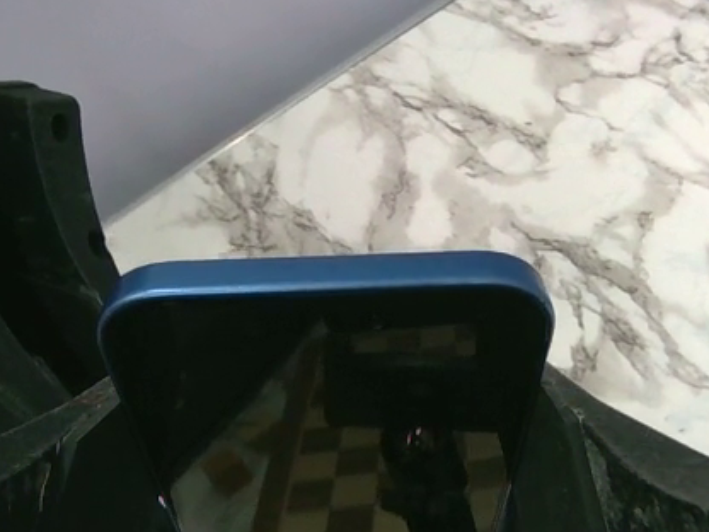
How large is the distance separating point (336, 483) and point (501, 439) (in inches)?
1.29

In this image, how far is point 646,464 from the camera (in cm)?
8.0

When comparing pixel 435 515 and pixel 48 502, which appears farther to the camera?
pixel 435 515

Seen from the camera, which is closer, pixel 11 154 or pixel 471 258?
pixel 471 258

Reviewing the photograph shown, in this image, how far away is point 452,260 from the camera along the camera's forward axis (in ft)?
0.335

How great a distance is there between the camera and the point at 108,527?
0.110m

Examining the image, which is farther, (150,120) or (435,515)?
(150,120)

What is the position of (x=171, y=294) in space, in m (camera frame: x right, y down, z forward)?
(-0.026, 0.004, 0.096)

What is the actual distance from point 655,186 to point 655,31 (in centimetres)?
13.7

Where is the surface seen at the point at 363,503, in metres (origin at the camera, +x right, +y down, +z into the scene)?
(0.002, 0.047, 0.132)

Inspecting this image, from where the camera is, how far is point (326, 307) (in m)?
0.100

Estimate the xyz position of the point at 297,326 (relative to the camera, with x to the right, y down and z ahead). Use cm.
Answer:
(-0.9, 0.9, 10.2)

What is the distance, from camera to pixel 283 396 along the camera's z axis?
112mm

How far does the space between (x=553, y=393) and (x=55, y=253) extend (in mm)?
126

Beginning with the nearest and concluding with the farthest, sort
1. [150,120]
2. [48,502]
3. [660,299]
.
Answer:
1. [48,502]
2. [660,299]
3. [150,120]

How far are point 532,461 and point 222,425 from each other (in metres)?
0.054

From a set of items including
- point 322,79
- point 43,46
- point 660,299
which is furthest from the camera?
point 322,79

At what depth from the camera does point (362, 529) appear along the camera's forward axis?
138mm

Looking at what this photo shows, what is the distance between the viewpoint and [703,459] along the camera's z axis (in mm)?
84

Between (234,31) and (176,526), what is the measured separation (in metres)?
0.447

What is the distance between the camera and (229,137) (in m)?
0.565

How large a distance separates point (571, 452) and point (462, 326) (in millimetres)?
24

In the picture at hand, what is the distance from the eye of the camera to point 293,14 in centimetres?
53.0
